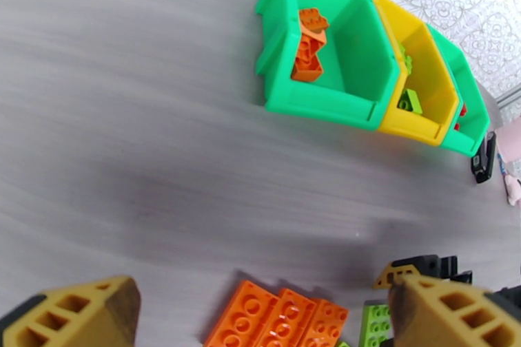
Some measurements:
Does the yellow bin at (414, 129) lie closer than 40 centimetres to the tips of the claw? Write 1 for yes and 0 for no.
1
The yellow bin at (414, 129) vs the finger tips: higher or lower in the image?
higher
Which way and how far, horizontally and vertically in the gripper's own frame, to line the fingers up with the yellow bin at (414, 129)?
right 17.6 centimetres; down 2.0 centimetres
